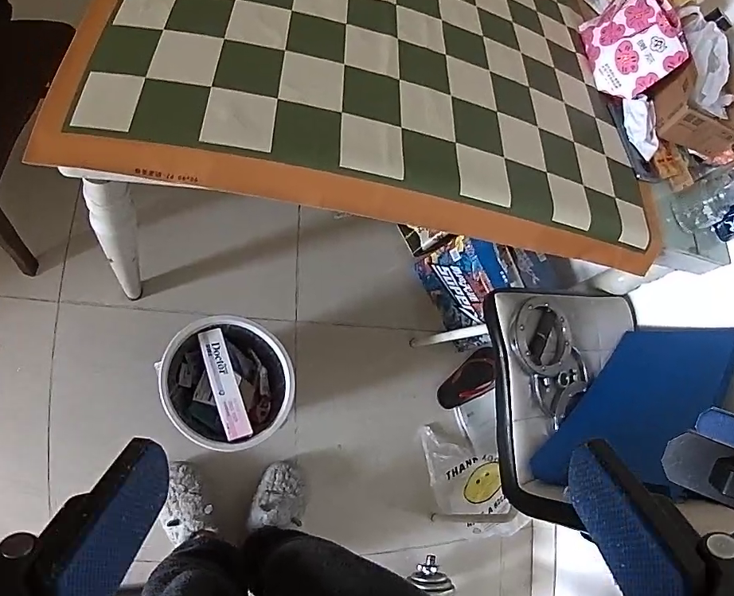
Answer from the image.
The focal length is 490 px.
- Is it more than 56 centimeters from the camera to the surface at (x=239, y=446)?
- yes
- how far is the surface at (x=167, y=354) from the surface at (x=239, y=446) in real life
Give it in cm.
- ~20.8 centimeters
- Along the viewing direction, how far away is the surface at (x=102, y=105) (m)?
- ~0.419 meters
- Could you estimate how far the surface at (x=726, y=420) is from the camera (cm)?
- ~20.1 centimeters
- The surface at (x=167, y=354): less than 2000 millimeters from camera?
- yes
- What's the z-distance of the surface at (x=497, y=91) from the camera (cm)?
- ~64.2 centimeters
